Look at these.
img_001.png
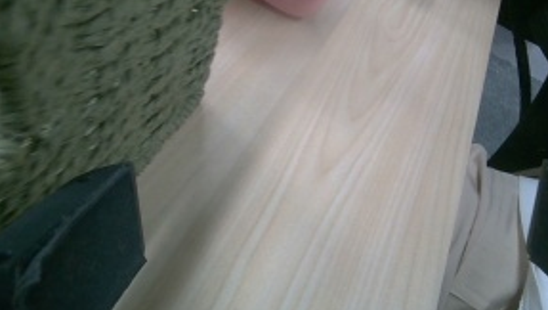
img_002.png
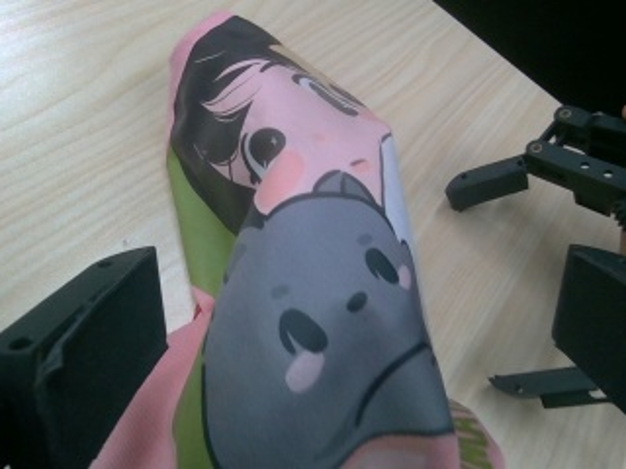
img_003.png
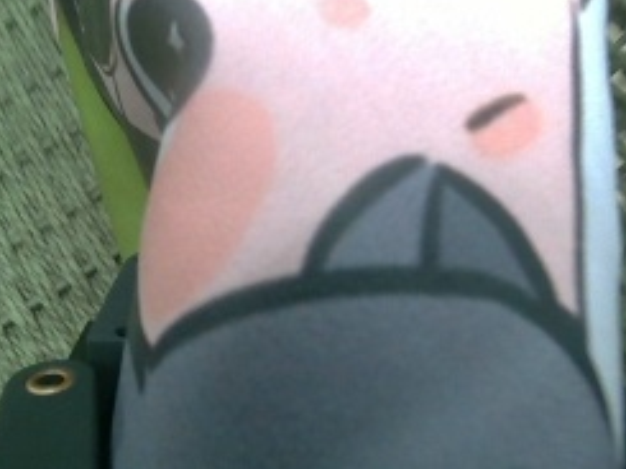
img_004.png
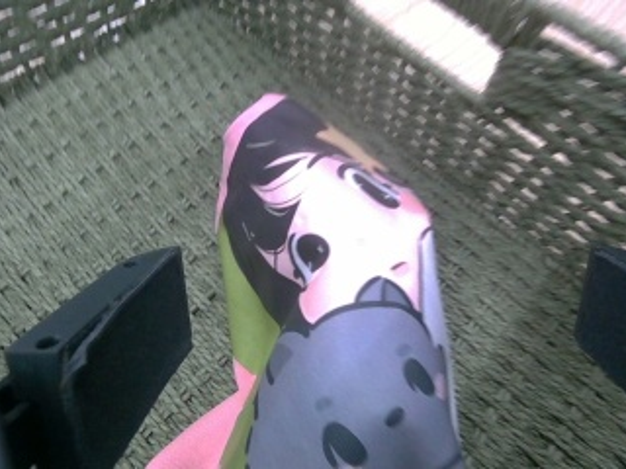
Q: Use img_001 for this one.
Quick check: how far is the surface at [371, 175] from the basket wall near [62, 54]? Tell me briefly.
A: Somewhere around 156 mm.
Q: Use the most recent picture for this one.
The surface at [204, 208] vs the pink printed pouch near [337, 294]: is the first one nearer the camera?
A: no
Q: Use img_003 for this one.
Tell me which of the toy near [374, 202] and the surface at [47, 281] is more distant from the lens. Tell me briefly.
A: The surface at [47, 281], by depth.
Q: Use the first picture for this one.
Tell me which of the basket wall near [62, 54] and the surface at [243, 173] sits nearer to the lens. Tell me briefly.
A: the basket wall near [62, 54]
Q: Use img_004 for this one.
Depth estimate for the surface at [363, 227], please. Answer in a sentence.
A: The depth is 132 mm.
